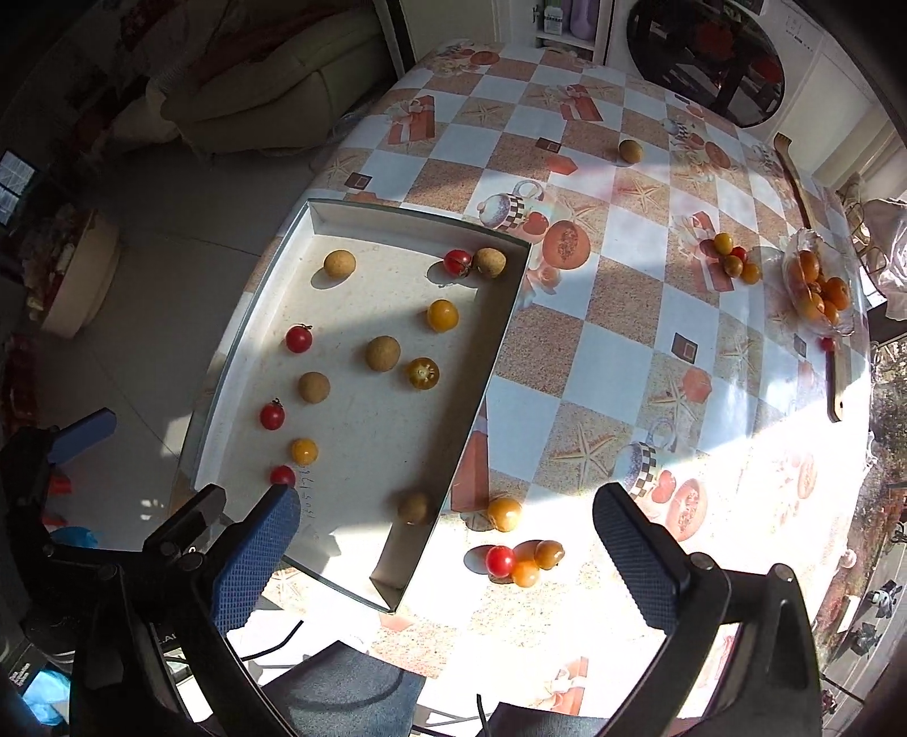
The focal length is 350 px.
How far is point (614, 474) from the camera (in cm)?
23.6
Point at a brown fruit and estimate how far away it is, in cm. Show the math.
Pixel: (382, 354)
Edges: (382, 335), (382, 371)
Apparent size = 371 - 335 = 36 px
Actual size ~ 2.6 cm
Distance from the camera = focal length * actual size / apparent size = 350 * 2.6 / 36 = 25.3 cm
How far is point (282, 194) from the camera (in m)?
1.041
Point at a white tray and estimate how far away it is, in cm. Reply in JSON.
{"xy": [389, 439], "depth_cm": 26.0}
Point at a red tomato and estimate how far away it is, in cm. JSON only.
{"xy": [499, 559], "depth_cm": 22.3}
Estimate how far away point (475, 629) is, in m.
0.228
